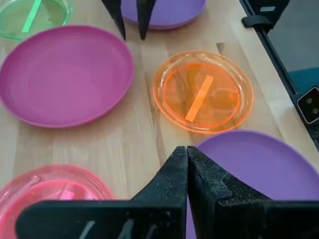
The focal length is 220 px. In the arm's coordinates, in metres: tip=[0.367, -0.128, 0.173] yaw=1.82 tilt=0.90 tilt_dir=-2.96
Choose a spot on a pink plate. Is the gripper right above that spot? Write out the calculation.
Pink plate: at (26, 192)
Spot straight below the gripper: (163, 213)
Gap right in the image ≈ -0.165 m
Gap up in the image ≈ 0.020 m
Image right, in the arm's axes = (cos(yaw), sin(yaw)) = (cos(1.82), sin(1.82)) = (-0.247, 0.969)
Image up, in the arm's axes = (-sin(yaw), cos(yaw)) = (-0.969, -0.247)
Move = gap right * image right + gap up * image up = -0.165 * (-0.247, 0.969) + 0.020 * (-0.969, -0.247) = (0.021, -0.165) m
Target = tip + move = (0.367, -0.128) + (0.021, -0.165) = (0.388, -0.293) m
Length of the move = sqrt(0.021^2 + (-0.165)^2) = 0.166 m
Lined up (within 0.02 m)? 0.166 >= 0.02, so no
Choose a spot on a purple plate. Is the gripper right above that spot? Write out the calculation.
Purple plate: at (264, 173)
Spot straight below the gripper: (163, 213)
Gap right in the image ≈ 0.134 m
Gap up in the image ≈ 0.049 m
Image right, in the arm's axes = (cos(yaw), sin(yaw)) = (cos(1.82), sin(1.82)) = (-0.247, 0.969)
Image up, in the arm's axes = (-sin(yaw), cos(yaw)) = (-0.969, -0.247)
Move = gap right * image right + gap up * image up = 0.134 * (-0.247, 0.969) + 0.049 * (-0.969, -0.247) = (-0.081, 0.118) m
Target = tip + move = (0.367, -0.128) + (-0.081, 0.118) = (0.286, -0.010) m
Length of the move = sqrt((-0.081)^2 + 0.118^2) = 0.143 m
Lined up (within 0.02 m)? 0.143 >= 0.02, so no
